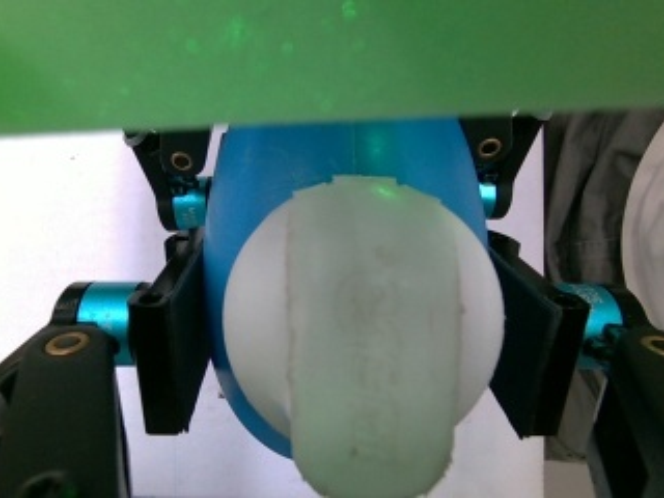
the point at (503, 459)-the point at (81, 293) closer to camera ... the point at (81, 293)
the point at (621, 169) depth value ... 0.379m
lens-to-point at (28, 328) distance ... 0.349m
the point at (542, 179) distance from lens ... 0.376m
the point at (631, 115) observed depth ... 0.377m
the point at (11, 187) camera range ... 0.349m
